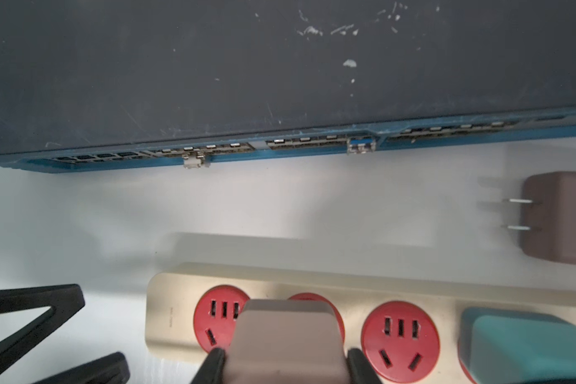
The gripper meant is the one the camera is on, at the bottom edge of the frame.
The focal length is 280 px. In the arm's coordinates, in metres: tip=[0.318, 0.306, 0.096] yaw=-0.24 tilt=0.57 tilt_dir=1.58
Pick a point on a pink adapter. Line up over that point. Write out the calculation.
Pink adapter: at (285, 332)
Where the gripper would land: (286, 362)
Error right in the image ≈ -0.002 m
Error up in the image ≈ 0.008 m
Image right, in the arm's axes = (cos(yaw), sin(yaw)) = (cos(-0.24), sin(-0.24)) = (0.971, -0.238)
Image up, in the arm's axes = (-sin(yaw), cos(yaw)) = (0.238, 0.971)
Move = error right · image right + error up · image up = -0.002 · (0.971, -0.238) + 0.008 · (0.238, 0.971) = (0.000, 0.008) m
New position = tip + move = (0.318, 0.306) + (0.000, 0.008) = (0.318, 0.314) m
Distance to move = √(0.000² + 0.008²) = 0.008 m
Lined up already (within 0.02 m)? 0.008 < 0.02, so yes
